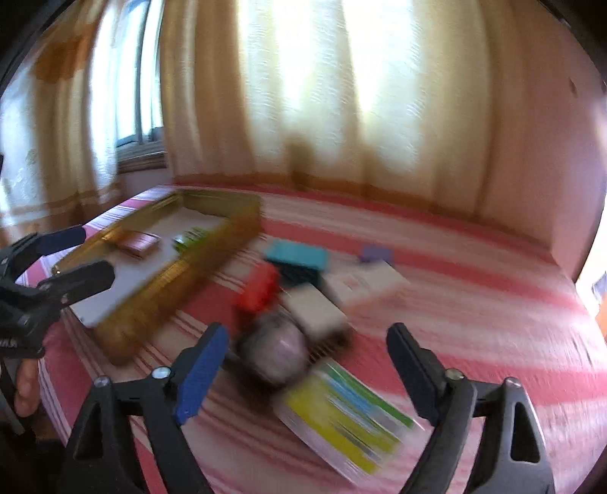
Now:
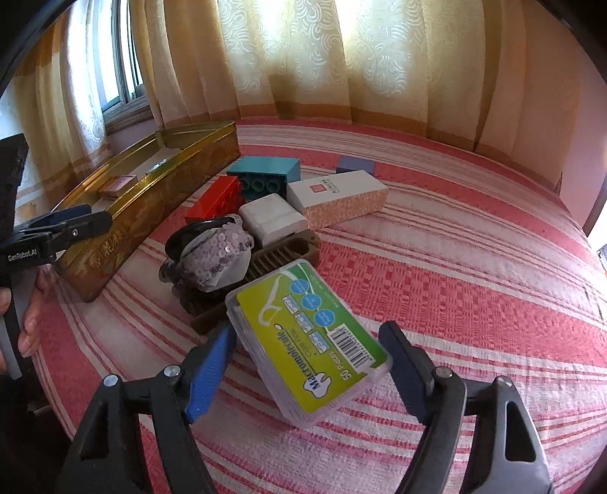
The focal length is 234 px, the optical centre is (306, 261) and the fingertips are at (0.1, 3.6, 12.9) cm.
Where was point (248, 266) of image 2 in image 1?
[302, 360]
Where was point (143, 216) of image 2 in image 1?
[179, 290]
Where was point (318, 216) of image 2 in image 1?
[352, 309]
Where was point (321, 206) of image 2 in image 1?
[355, 301]
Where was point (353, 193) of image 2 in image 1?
[381, 289]
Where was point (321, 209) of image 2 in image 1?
[355, 303]
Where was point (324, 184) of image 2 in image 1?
[355, 279]
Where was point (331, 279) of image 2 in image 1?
[367, 368]
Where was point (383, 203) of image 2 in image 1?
[402, 292]
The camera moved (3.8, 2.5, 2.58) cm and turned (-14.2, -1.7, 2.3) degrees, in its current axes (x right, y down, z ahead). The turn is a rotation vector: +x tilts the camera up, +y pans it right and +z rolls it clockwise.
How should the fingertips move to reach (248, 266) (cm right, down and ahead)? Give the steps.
Same point in image 1: (302, 360)
Lens distortion: small
With the camera's turn undone = (302, 360) rotated by (14.2, 1.7, -2.3) degrees = (312, 297)
Shift in x = 312 - 248 = 64 px
Pixels from centre = 312 - 306 = 6 px
Depth = (focal length * move right - pixels from centre * move ahead) / shift = (234 * 3.8 - 6 * 2.58) / 64 = (889.2 - 15.48) / 64 = 873.72 / 64 = 13.7 cm
Right of the camera = (x - centre x) * depth / focal length = (248 - 306) * 13.7 / 234 = -3.4 cm
Down from the camera = (y - centre y) * depth / focal length = (266 - 261) * 13.7 / 234 = 0.3 cm
From the fingertips = (right, down, depth) - fingertips = (-3.4, 0.3, 13.7) - (0.1, 3.6, 12.9) = (-3.5, -3.3, 0.8) cm
Would the fingertips close on that exact spot? no
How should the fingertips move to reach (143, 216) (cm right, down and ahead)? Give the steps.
Same point in image 1: (179, 290)
Lens distortion: too large to triangulate
Depth by eye ≈ 17.9 cm
Right of the camera ≈ -15.5 cm
Down from the camera ≈ -4.3 cm
From the fingertips = (right, down, depth) - fingertips = (-15.5, -4.3, 17.9) - (0.1, 3.6, 12.9) = (-15.6, -7.9, 5.0) cm
Would the fingertips close on that exact spot? no
